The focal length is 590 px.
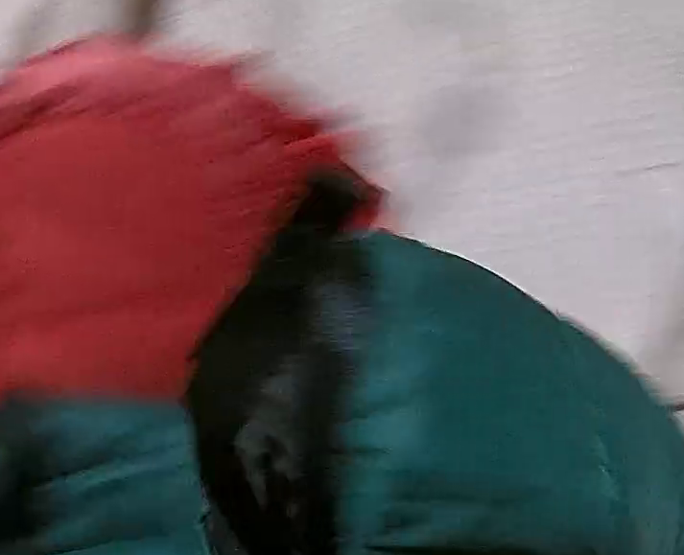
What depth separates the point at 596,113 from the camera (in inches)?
15.61

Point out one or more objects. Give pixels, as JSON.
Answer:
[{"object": "jacket", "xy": [468, 452]}]

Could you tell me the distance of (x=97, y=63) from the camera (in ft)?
1.119

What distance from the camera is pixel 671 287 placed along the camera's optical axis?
0.352 m

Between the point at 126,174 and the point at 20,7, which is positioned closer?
the point at 126,174

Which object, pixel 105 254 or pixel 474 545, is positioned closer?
pixel 474 545

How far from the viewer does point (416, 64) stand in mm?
429

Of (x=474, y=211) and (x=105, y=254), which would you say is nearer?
(x=105, y=254)

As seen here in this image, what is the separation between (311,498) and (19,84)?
35.6 cm

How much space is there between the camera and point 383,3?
1.436ft

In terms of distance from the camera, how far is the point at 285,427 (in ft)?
0.244

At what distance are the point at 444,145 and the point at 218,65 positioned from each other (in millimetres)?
164

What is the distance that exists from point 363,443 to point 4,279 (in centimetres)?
32.6

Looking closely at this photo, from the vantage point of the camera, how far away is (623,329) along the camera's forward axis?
34.2cm

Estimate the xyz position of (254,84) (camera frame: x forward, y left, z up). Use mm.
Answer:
(390, 56, 135)

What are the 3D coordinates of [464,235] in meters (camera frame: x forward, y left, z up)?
(0.383, -0.080, 0.030)

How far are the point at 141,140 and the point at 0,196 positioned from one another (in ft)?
0.307

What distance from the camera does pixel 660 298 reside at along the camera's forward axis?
34.9 centimetres
